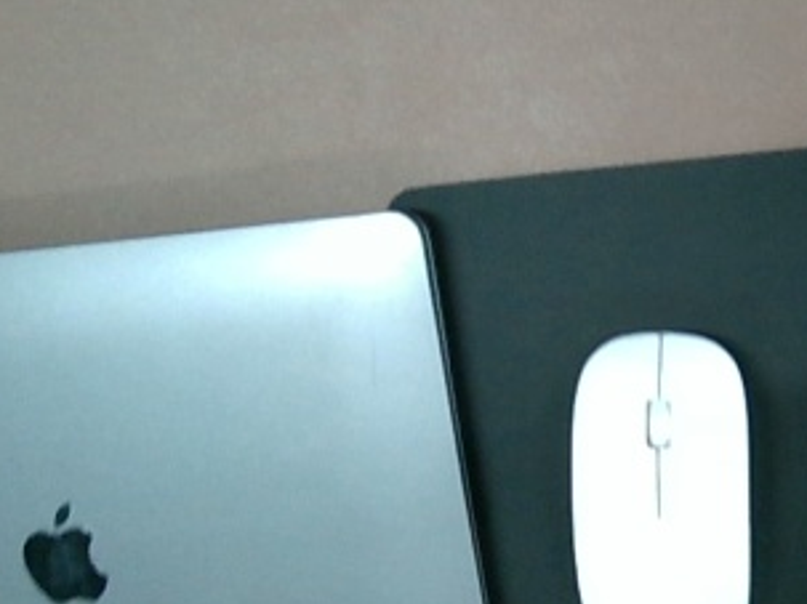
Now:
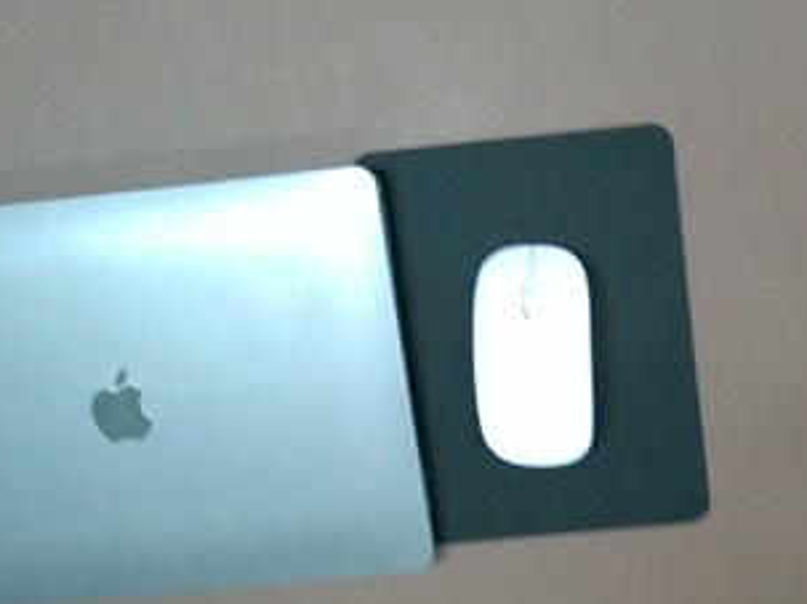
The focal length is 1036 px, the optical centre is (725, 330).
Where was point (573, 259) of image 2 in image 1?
[724, 355]
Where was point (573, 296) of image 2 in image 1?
[724, 414]
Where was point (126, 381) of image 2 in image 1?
[69, 520]
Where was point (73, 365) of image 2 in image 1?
out of view
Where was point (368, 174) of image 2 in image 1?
[410, 222]
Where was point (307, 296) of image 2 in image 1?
[322, 405]
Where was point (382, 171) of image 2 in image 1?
[430, 216]
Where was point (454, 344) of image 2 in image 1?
[540, 473]
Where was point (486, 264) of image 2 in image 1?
[590, 362]
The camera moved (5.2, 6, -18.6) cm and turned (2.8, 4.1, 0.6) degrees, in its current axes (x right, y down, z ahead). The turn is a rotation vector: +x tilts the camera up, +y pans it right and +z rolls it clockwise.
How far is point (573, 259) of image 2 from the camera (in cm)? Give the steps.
Match in image 1: (724, 355)
Lens distortion: small
Corrected for the turn = (724, 355) rotated by (-2.8, -4.1, -0.6) degrees = (650, 406)
Shift in y = 406 − 259 = 147 px
Pixels from centre = 406 − 330 = 76 px
Depth = (focal length × move down − pixels from centre × move ahead) ÷ shift = (1036 × 6 − 76 × (-18.6)) ÷ 147 = (6216 − (-1413.6)) ÷ 147 = 7629.6 ÷ 147 = 51.9 cm
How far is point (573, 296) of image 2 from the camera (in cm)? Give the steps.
Match in image 1: (724, 414)
Lens distortion: small
Corrected for the turn = (724, 414) rotated by (-2.8, -4.1, -0.6) degrees = (651, 466)
Shift in y = 466 − 296 = 170 px
Pixels from centre = 466 − 330 = 136 px
Depth = (focal length × move down − pixels from centre × move ahead) ÷ shift = (1036 × 6 − 136 × (-18.6)) ÷ 170 = (6216 − (-2529.6)) ÷ 170 = 8745.6 ÷ 170 = 51.4 cm
